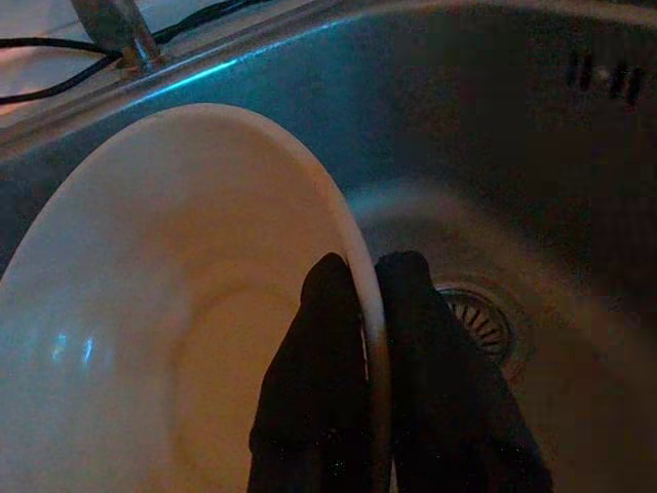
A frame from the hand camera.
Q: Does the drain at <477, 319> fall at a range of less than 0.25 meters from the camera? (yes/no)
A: No.
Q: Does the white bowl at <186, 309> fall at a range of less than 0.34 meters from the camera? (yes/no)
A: Yes.
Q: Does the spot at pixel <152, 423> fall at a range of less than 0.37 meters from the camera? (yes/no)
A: Yes.
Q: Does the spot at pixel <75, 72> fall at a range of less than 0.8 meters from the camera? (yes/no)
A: Yes.
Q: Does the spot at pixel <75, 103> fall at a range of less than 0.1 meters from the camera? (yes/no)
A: No.
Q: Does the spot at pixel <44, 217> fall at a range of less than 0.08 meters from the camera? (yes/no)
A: No.
